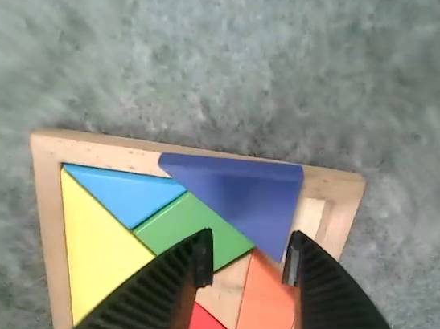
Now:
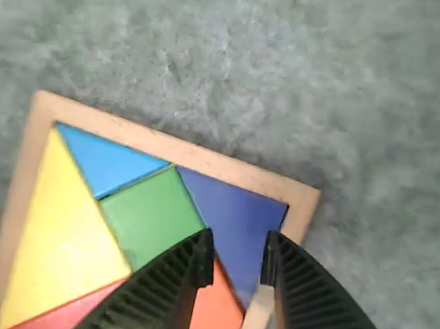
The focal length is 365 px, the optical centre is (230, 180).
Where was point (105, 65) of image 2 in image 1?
[131, 112]
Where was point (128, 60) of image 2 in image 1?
[157, 106]
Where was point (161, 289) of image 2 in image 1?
on the gripper
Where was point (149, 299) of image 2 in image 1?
on the gripper
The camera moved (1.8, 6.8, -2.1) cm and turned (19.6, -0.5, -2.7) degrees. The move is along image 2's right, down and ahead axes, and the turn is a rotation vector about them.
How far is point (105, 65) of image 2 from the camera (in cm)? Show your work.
In image 1: (131, 112)
Lens distortion: small
With the camera's turn undone = (131, 112) rotated by (-19.6, 0.5, 2.7) degrees = (135, 234)
Shift in y = 234 - 65 = 169 px
Pixels from centre = 234 - 180 = 54 px
Depth = (focal length * move down - pixels from centre * move ahead) / shift = (365 * 6.8 - 54 * (-2.1)) / 169 = (2482 - (-113.4)) / 169 = 2595.4 / 169 = 15.4 cm
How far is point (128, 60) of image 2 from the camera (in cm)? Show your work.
In image 1: (157, 106)
Lens distortion: small
With the camera's turn undone = (157, 106) rotated by (-19.6, 0.5, 2.7) degrees = (162, 229)
Shift in y = 229 - 60 = 169 px
Pixels from centre = 229 - 180 = 49 px
Depth = (focal length * move down - pixels from centre * move ahead) / shift = (365 * 6.8 - 49 * (-2.1)) / 169 = (2482 - (-102.9)) / 169 = 2584.9 / 169 = 15.3 cm
